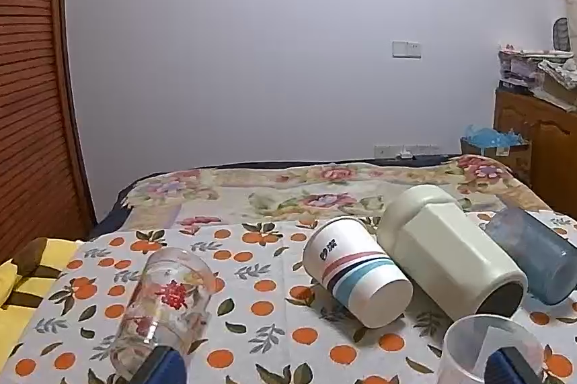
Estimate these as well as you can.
Q1. If you extend the line from the yellow plush at 2,324 through the white cup at 345,260 beyond the white cup at 345,260, does it keep heading right or left horizontally?
A1. Right

Q2. From the camera's spot, on which side of the yellow plush at 2,324 should I tell someone to look for the white cup at 345,260, left or right?
A2. Right

Q3. Suppose the image is a map with north at the top. Is the yellow plush at 2,324 north of the white cup at 345,260?
A3. No

